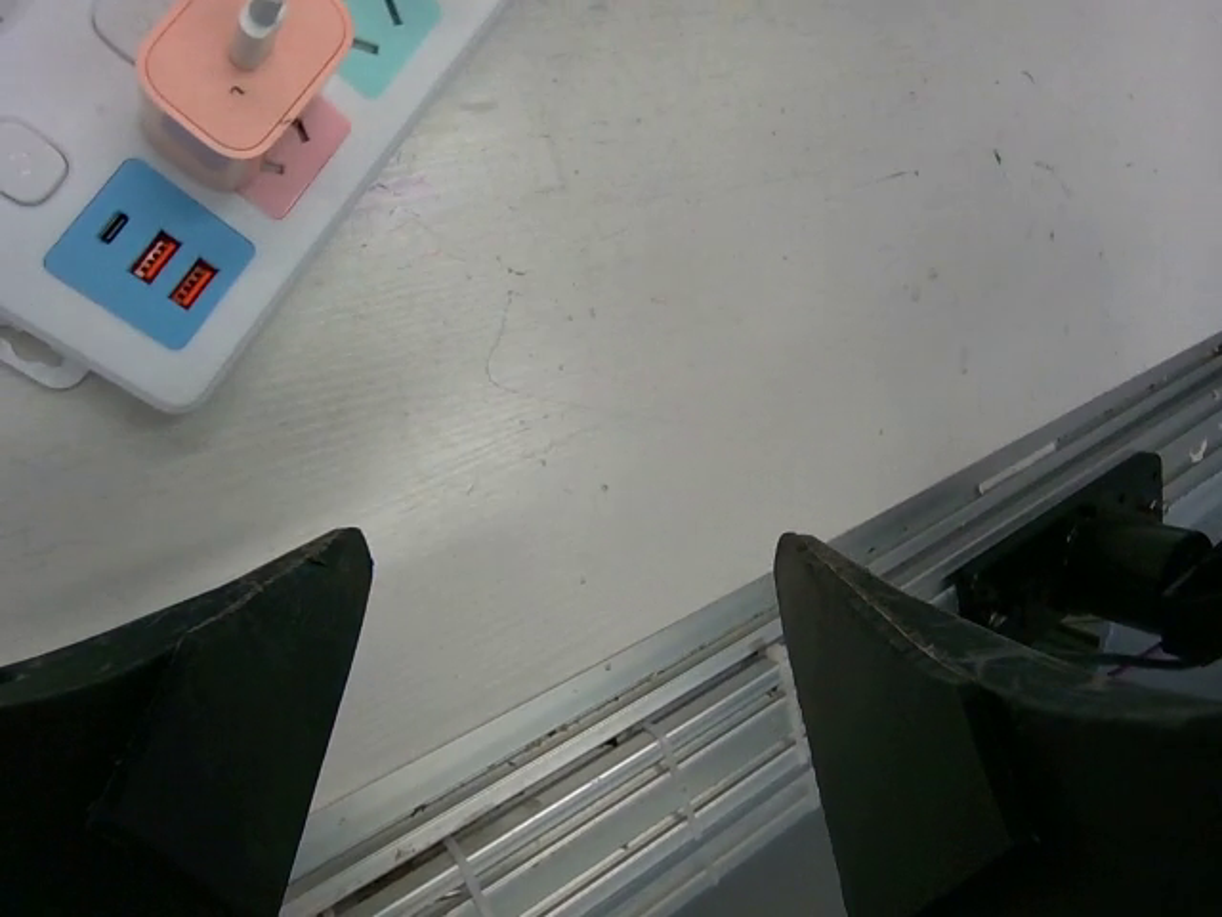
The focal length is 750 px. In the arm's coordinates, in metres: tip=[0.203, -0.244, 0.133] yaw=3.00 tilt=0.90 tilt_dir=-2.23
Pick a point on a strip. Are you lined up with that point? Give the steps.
Strip: at (117, 314)
Going straight down, the gripper lands at: (394, 475)
Error right in the picture ~ -0.076 m
Error up in the picture ~ 0.049 m
Picture right, in the arm's axes = (cos(yaw), sin(yaw)) = (cos(3.00), sin(3.00)) = (-0.990, 0.141)
Picture up, in the arm's axes = (-sin(yaw), cos(yaw)) = (-0.141, -0.990)
Move = error right * picture right + error up * picture up = -0.076 * (-0.990, 0.141) + 0.049 * (-0.141, -0.990) = (0.068, -0.059) m
Goal = tip + move = (0.203, -0.244) + (0.068, -0.059) = (0.271, -0.303) m
Distance to move = sqrt(0.068**2 + (-0.059)**2) = 0.090 m
Lined up (within 0.02 m)? 0.090 >= 0.02, so no
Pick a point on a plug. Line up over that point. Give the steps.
Plug: at (243, 85)
Going straight down, the gripper lands at: (394, 475)
Error right in the picture ~ -0.050 m
Error up in the picture ~ 0.092 m
Picture right, in the arm's axes = (cos(yaw), sin(yaw)) = (cos(3.00), sin(3.00)) = (-0.990, 0.141)
Picture up, in the arm's axes = (-sin(yaw), cos(yaw)) = (-0.141, -0.990)
Move = error right * picture right + error up * picture up = -0.050 * (-0.990, 0.141) + 0.092 * (-0.141, -0.990) = (0.037, -0.098) m
Goal = tip + move = (0.203, -0.244) + (0.037, -0.098) = (0.240, -0.342) m
Distance to move = sqrt(0.037**2 + (-0.098)**2) = 0.105 m
Lined up before the move (within 0.02 m)? 0.105 >= 0.02, so no
